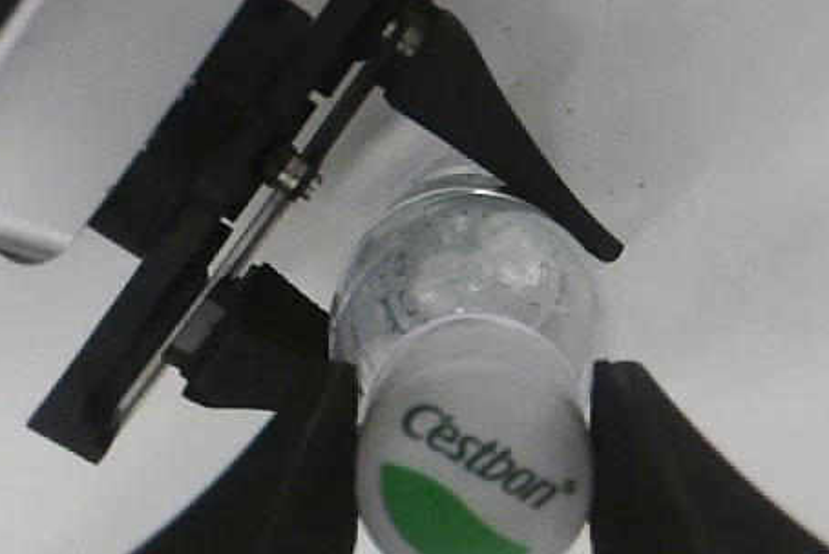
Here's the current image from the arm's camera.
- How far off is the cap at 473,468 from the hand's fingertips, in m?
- About 0.010 m
